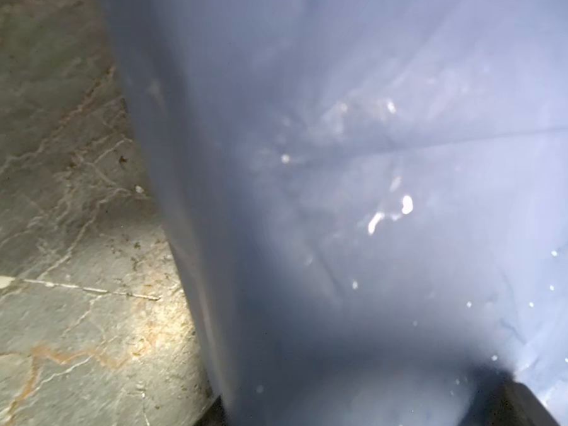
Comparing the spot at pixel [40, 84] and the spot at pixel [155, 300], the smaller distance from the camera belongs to the spot at pixel [40, 84].
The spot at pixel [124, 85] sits 10.8 centimeters from the camera.
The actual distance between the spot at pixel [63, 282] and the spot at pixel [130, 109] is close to 4.7 centimeters.
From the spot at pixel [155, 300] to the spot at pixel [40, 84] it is 6.1 centimeters.
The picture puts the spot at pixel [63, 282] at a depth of 12.5 centimeters.
